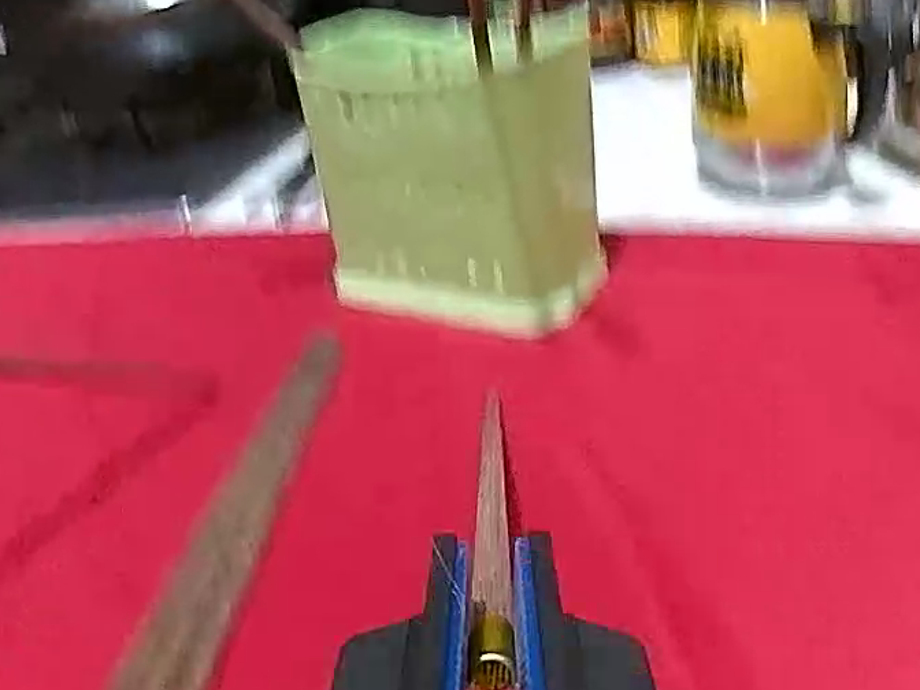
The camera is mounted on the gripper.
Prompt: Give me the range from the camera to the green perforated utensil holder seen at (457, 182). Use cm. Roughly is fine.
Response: 39 cm.

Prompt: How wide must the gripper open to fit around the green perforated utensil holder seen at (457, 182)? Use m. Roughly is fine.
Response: 0.14 m.

